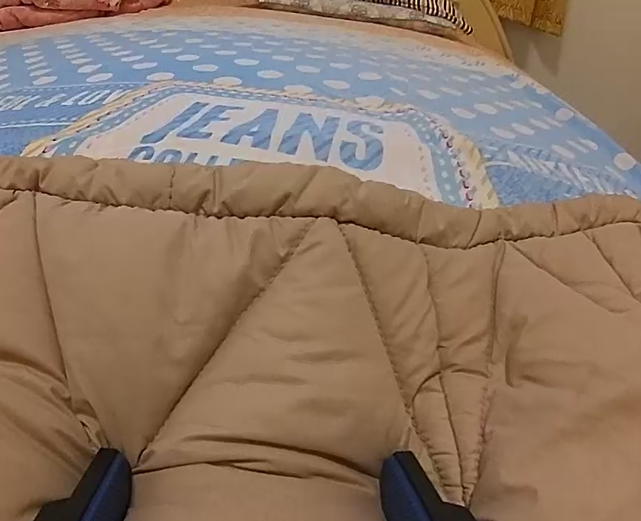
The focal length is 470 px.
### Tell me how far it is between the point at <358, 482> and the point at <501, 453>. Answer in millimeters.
38 mm

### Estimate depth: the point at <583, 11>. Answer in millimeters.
1387 mm

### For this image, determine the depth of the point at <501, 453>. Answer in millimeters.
106 mm

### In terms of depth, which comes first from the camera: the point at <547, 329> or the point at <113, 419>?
the point at <113, 419>

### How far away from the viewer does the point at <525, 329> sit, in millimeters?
133 mm

